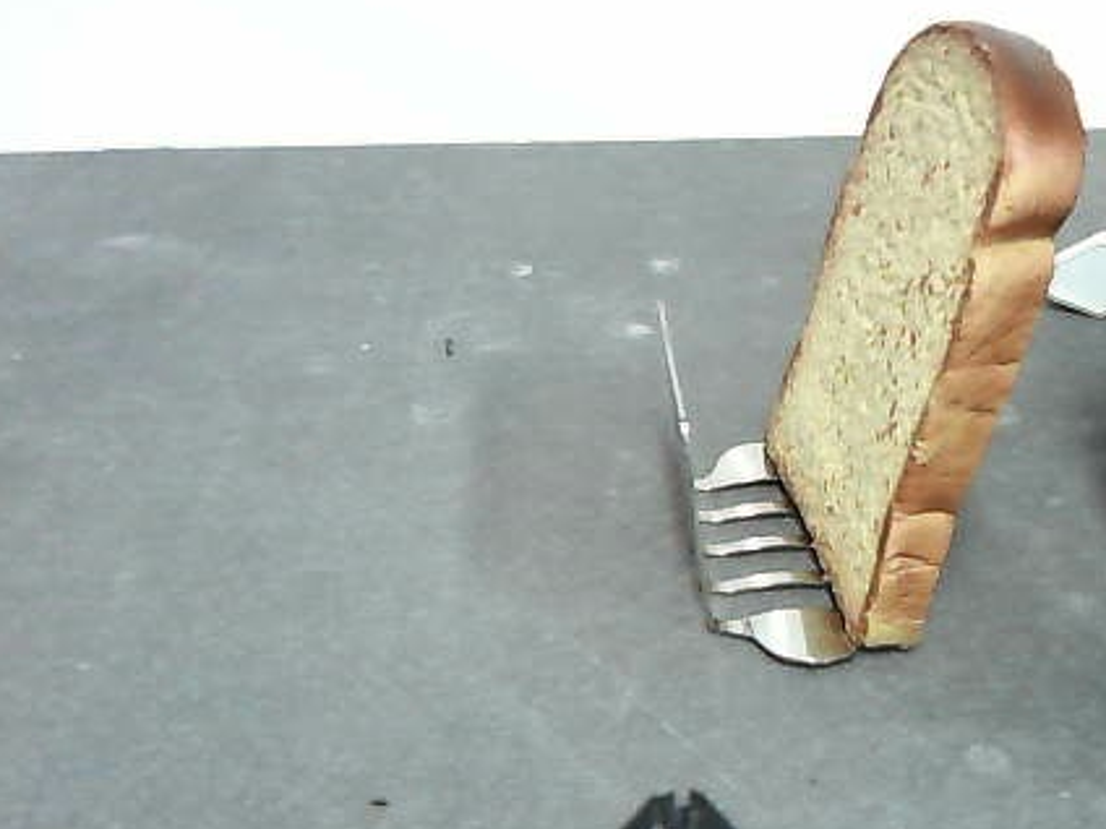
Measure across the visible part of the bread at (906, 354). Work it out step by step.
True size ≈ 14.2 cm
Endpoints: (833, 591), (1007, 34)
Size in pixels = √((1007 - 833)² + (591 - 34)²) = 584 px
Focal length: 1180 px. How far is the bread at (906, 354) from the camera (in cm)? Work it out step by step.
Distance = focal length × true size / size in pixels = 1180 × 14.2 / 584 = 28.7 cm
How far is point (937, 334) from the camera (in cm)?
27.6
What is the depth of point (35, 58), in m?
0.652
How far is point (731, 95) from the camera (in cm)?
70.0
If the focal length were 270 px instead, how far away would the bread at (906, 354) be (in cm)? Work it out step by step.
Distance = focal length × true size / size in pixels = 270 × 14.2 / 584 = 6.6 cm
